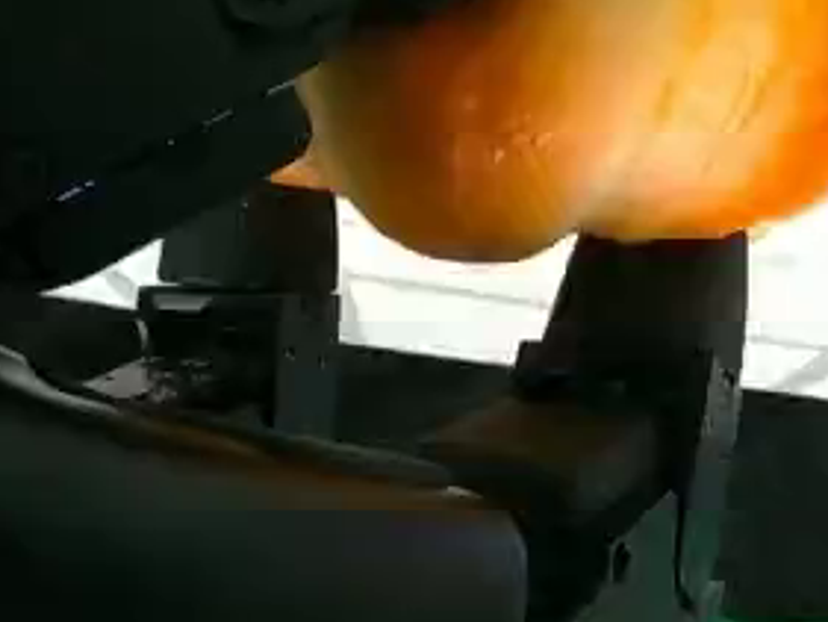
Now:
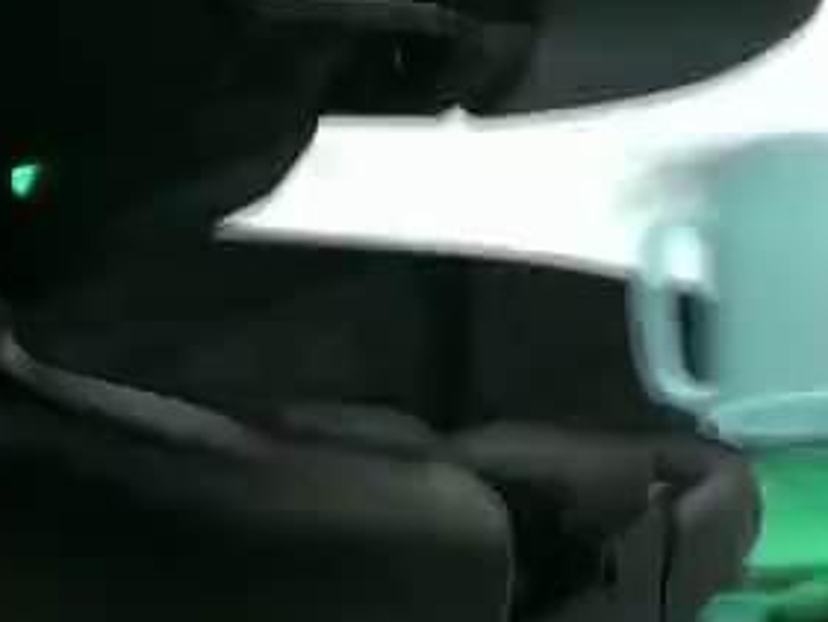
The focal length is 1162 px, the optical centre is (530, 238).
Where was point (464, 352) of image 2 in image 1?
out of view
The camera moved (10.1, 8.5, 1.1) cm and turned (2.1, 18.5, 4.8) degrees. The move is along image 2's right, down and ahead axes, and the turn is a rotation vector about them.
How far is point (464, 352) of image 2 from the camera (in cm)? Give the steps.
Match in image 1: out of view, so can't triangulate
Depth by eye ≈ 75.7 cm
